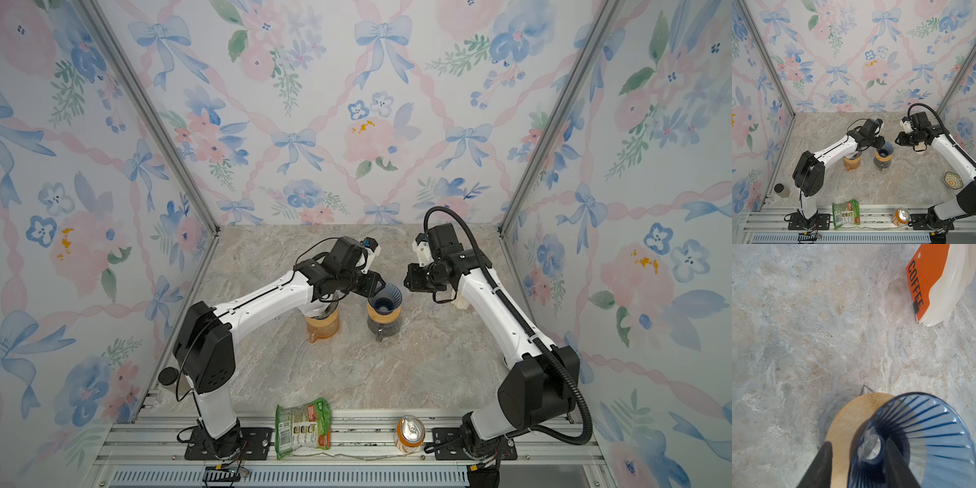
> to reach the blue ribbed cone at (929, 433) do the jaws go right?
Yep.
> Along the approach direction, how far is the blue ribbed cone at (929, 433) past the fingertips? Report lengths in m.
~0.028 metres.
